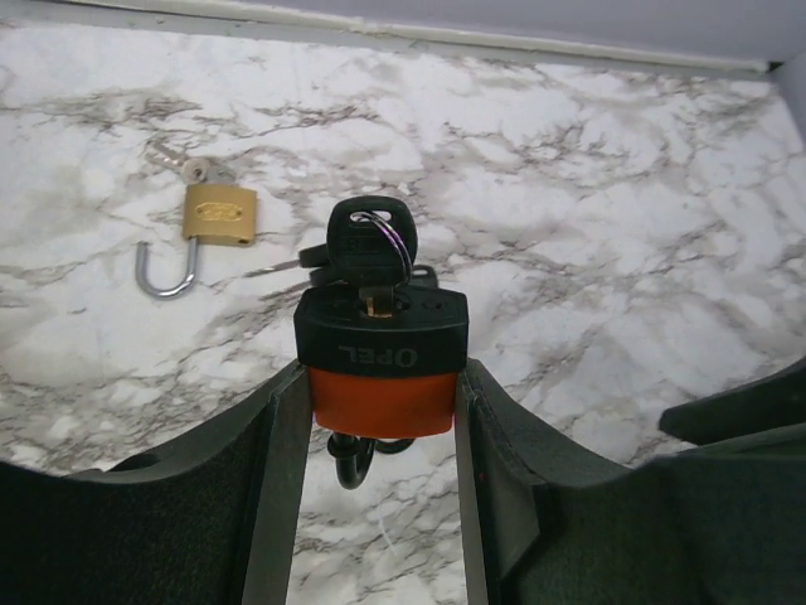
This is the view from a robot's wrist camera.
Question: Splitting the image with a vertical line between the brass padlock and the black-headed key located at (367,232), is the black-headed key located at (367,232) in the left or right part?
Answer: Right

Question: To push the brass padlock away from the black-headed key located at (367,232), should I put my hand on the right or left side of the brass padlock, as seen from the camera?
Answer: Right

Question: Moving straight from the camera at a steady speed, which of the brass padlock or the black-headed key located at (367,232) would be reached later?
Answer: The brass padlock

